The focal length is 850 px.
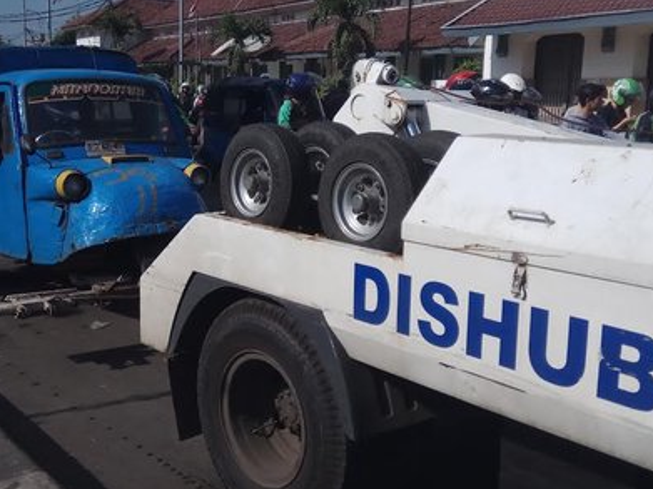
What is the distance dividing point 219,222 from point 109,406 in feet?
6.80

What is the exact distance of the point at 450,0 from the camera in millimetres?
27013

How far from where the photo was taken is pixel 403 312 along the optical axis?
278cm

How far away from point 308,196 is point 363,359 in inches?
31.7

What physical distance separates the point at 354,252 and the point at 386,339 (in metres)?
0.32

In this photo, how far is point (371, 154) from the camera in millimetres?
3007

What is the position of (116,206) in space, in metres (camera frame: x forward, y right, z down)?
(6.14, -1.51, -0.28)

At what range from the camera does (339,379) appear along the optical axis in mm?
3057

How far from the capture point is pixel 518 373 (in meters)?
2.43

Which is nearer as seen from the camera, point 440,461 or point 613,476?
point 613,476

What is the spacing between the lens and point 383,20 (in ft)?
93.1

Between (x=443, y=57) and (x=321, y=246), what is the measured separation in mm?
23972

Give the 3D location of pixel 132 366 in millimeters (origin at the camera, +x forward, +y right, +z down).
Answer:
(5886, -1332, 838)

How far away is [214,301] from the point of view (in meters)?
3.81

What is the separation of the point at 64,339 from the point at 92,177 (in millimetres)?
1248

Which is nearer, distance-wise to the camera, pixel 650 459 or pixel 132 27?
pixel 650 459

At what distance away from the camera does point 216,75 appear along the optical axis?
1517 inches

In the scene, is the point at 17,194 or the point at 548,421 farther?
the point at 17,194

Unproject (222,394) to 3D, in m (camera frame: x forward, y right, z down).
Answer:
(3.73, -0.45, 0.66)

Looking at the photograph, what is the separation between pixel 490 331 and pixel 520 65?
18.3 meters

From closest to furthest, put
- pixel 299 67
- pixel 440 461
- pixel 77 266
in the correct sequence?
pixel 440 461 < pixel 77 266 < pixel 299 67

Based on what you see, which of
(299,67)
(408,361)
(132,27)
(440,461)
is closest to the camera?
(408,361)

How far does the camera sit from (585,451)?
2481 millimetres
